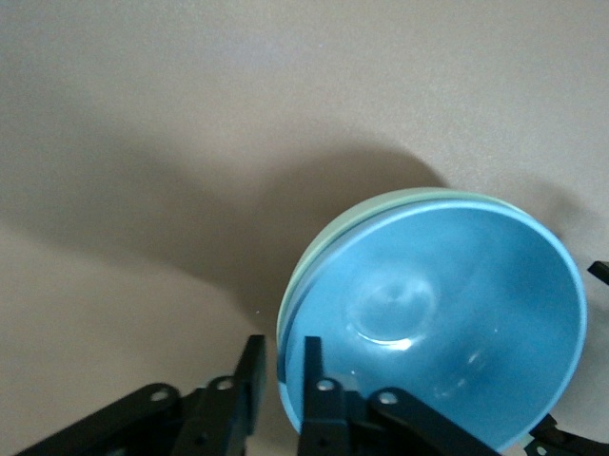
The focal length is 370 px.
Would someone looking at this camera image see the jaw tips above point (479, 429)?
Yes.
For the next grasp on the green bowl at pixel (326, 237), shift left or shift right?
Right.
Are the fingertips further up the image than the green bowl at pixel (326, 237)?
No.
